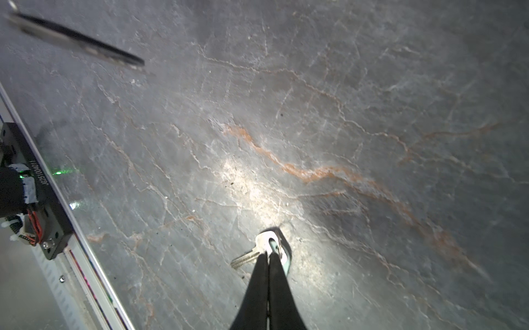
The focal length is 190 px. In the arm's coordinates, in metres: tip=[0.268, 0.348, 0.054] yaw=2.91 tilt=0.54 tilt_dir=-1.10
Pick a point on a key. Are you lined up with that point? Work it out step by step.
Key: pixel (263, 238)
Spot straight below the gripper: (287, 228)
Gap right in the image: about -0.019 m
Gap up in the image: about -0.011 m
Image right, in the arm's axes = (cos(yaw), sin(yaw)) = (cos(2.91), sin(2.91)) = (-0.973, 0.230)
Image up, in the arm's axes = (-sin(yaw), cos(yaw)) = (-0.230, -0.973)
Move = gap right * image right + gap up * image up = -0.019 * (-0.973, 0.230) + (-0.011) * (-0.230, -0.973) = (0.021, 0.006) m
New position = tip + move = (0.268, 0.348) + (0.021, 0.006) = (0.289, 0.354) m
Length of the move = sqrt(0.021^2 + 0.006^2) = 0.022 m
Lined up (within 0.02 m)? 0.022 >= 0.02, so no
